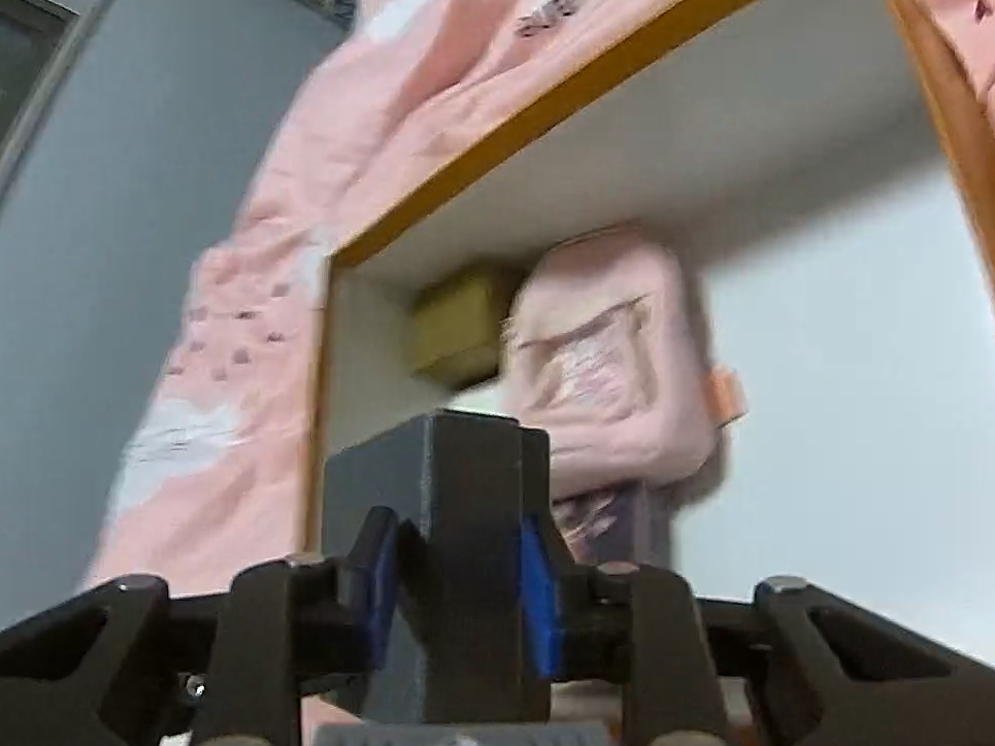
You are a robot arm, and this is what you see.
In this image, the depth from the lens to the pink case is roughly 32.1 cm.
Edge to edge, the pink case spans 8.8 cm.
